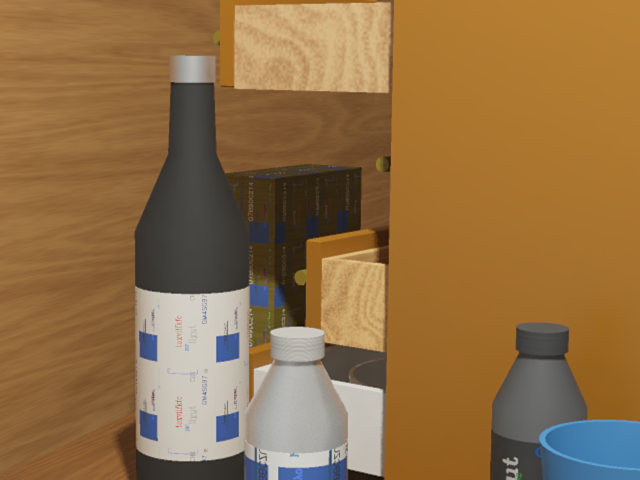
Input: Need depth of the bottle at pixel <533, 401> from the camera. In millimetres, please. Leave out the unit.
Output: 718
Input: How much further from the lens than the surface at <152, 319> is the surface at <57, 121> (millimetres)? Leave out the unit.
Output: 204
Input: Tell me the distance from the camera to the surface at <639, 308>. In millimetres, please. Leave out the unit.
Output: 747
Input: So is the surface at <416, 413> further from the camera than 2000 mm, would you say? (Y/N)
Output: N
